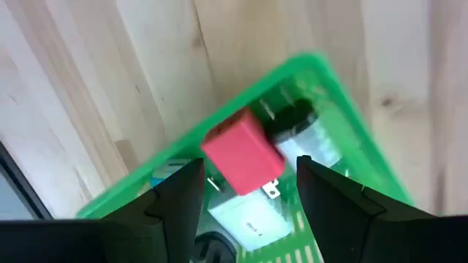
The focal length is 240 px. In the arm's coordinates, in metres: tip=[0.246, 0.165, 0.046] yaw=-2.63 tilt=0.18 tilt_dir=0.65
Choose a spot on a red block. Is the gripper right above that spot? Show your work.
Red block: at (243, 161)
Spot straight below the gripper: (259, 151)
Error right in the picture ≈ -0.008 m
Error up in the picture ≈ -0.007 m
Picture right, in the arm's axes = (cos(yaw), sin(yaw)) = (cos(-2.63), sin(-2.63)) = (-0.872, -0.490)
Picture up, in the arm's axes = (-sin(yaw), cos(yaw)) = (0.490, -0.872)
Move = error right · picture right + error up · picture up = -0.008 · (-0.872, -0.490) + (-0.007) · (0.490, -0.872) = (0.004, 0.010) m
New position = tip + move = (0.246, 0.165) + (0.004, 0.010) = (0.250, 0.175) m
Length of the move = √(0.004² + 0.010²) = 0.011 m
Lined up (within 0.02 m)? 0.011 < 0.02, so yes
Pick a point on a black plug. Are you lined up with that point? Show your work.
Black plug: at (292, 117)
Spot straight below the gripper: (259, 151)
Error right in the picture ≈ 0.016 m
Error up in the picture ≈ 0.015 m
Picture right, in the arm's axes = (cos(yaw), sin(yaw)) = (cos(-2.63), sin(-2.63)) = (-0.872, -0.490)
Picture up, in the arm's axes = (-sin(yaw), cos(yaw)) = (0.490, -0.872)
Move = error right · picture right + error up · picture up = 0.016 · (-0.872, -0.490) + 0.015 · (0.490, -0.872) = (-0.007, -0.021) m
New position = tip + move = (0.246, 0.165) + (-0.007, -0.021) = (0.239, 0.144) m
Length of the move = √((-0.007)² + (-0.021)²) = 0.022 m
Lined up (within 0.02 m)? 0.022 ≥ 0.02, so no
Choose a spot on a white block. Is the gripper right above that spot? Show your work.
White block: at (252, 220)
Spot straight below the gripper: (259, 151)
Error right in the picture ≈ -0.003 m
Error up in the picture ≈ -0.054 m
Picture right, in the arm's axes = (cos(yaw), sin(yaw)) = (cos(-2.63), sin(-2.63)) = (-0.872, -0.490)
Picture up, in the arm's axes = (-sin(yaw), cos(yaw)) = (0.490, -0.872)
Move = error right · picture right + error up · picture up = -0.003 · (-0.872, -0.490) + (-0.054) · (0.490, -0.872) = (-0.024, 0.049) m
New position = tip + move = (0.246, 0.165) + (-0.024, 0.049) = (0.222, 0.214) m
Length of the move = √((-0.024)² + 0.049²) = 0.055 m
Lined up (within 0.02 m)? 0.055 ≥ 0.02, so no
